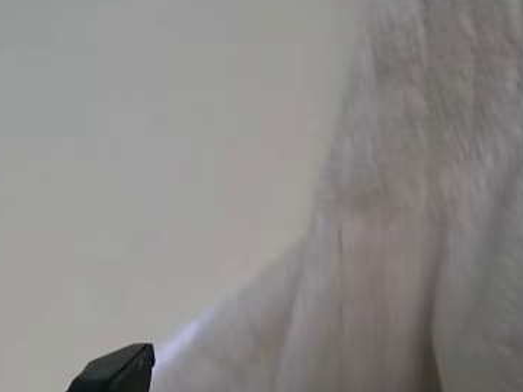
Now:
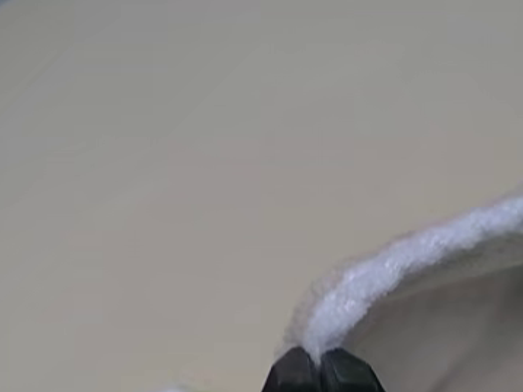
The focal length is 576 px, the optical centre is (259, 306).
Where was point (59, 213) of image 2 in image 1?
out of view
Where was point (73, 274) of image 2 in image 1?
out of view
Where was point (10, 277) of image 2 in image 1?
out of view
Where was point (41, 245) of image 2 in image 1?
out of view
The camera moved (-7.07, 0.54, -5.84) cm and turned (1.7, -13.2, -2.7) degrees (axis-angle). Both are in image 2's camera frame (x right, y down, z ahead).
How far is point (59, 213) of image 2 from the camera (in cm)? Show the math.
Same point in image 1: out of view, so can't triangulate
Depth ≈ 36.2 cm
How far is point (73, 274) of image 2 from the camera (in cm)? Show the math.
Same point in image 1: out of view, so can't triangulate
Depth ≈ 32.5 cm
